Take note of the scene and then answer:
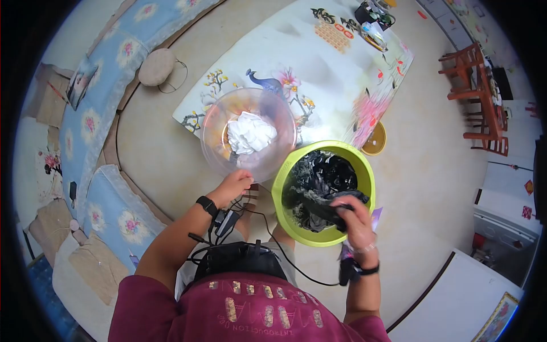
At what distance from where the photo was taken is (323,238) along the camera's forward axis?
0.670 m

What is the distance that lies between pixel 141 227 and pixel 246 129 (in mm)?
805

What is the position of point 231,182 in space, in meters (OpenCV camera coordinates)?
(-0.119, 0.005, 0.421)

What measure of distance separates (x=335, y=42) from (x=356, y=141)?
1.802 ft

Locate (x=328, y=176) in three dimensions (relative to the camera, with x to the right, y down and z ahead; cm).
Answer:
(19.0, -1.3, 67.1)

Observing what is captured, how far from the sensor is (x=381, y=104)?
75.9 cm

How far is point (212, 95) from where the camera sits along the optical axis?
0.655 metres

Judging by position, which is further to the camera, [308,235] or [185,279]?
[308,235]

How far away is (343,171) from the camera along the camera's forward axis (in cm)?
67.2

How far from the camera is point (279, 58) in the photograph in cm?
65.8

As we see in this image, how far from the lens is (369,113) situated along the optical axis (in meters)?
0.765

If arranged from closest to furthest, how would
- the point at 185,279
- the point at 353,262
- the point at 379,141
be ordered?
the point at 353,262, the point at 185,279, the point at 379,141

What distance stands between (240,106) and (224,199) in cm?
46.5

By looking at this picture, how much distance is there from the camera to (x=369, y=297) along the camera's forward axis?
0.297 metres

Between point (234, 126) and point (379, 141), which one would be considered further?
point (379, 141)

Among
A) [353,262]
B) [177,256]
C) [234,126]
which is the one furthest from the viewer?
[234,126]

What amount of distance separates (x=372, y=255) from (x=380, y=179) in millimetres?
1283

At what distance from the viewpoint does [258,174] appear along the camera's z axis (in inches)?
29.31

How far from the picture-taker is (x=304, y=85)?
0.706 meters

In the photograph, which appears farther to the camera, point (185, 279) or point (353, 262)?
point (185, 279)

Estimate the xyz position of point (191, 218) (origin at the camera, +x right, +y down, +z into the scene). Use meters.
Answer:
(-0.180, 0.077, 0.318)

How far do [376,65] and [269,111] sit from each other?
69.2 centimetres

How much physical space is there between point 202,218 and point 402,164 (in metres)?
1.703
